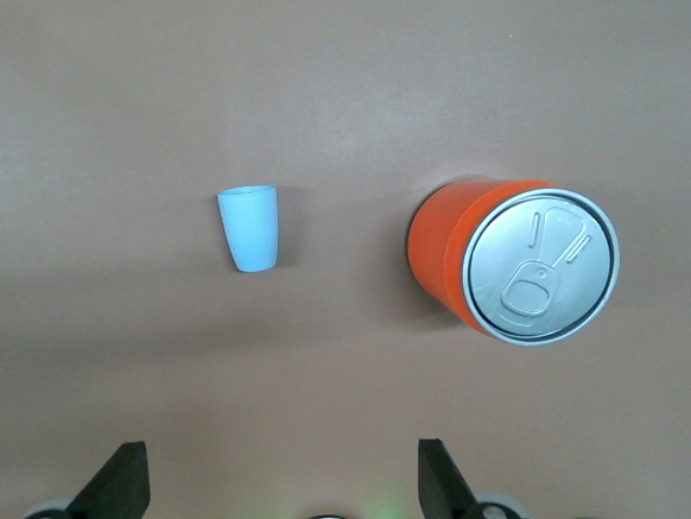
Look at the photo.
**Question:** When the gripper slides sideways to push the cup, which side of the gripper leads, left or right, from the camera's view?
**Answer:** Left

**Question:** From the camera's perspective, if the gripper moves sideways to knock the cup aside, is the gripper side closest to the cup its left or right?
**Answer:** Left

